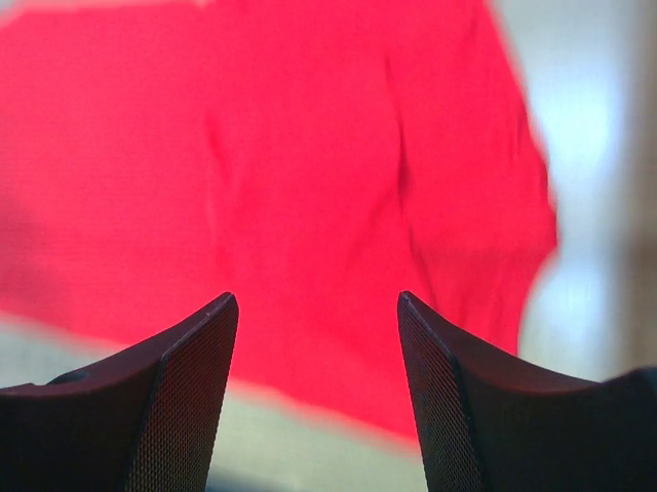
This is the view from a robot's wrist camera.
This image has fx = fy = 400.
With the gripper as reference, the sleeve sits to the right.
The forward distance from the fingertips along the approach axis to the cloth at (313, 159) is 170 millimetres.
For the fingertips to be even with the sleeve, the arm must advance 122 millimetres.
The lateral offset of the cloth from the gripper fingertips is 6 millimetres left.
